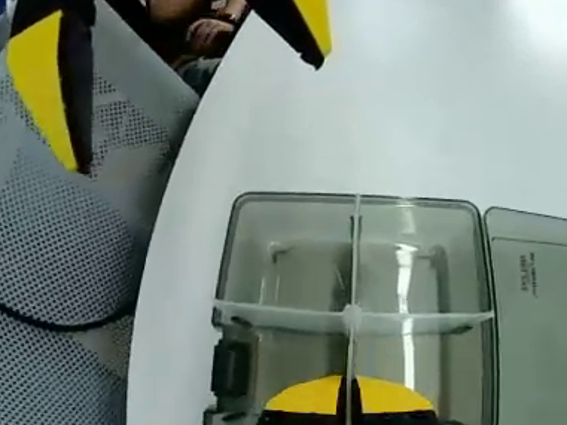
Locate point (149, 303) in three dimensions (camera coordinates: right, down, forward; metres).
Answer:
(-0.086, 0.055, 0.181)

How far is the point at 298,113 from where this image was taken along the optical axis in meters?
0.23

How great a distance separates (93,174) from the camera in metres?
0.21

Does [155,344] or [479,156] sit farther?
[479,156]

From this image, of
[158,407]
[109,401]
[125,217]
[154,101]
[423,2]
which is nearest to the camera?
[158,407]

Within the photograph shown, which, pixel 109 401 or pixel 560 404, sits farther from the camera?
pixel 109 401

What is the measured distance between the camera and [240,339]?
0.444 ft

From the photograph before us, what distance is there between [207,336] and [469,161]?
0.20 metres

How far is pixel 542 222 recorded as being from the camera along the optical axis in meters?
0.13

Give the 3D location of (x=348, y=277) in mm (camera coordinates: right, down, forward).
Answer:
(35, 35, 165)

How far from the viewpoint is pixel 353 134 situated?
0.708 ft

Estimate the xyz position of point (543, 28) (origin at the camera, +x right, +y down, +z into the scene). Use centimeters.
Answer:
(36.5, -29.3, 28.6)

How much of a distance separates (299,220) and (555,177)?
197 mm

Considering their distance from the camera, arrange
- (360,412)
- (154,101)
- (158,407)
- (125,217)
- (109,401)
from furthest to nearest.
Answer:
(154,101) → (125,217) → (109,401) → (158,407) → (360,412)

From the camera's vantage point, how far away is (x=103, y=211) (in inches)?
8.41

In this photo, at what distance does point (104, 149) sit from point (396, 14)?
341mm

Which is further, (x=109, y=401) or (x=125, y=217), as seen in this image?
(x=125, y=217)

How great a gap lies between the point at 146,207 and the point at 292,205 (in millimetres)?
149

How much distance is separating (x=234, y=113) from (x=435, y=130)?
0.516 feet

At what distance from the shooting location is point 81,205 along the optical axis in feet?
0.65

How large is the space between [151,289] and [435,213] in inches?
6.75

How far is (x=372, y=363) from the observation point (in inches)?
5.51

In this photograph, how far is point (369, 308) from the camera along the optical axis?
6.05 inches
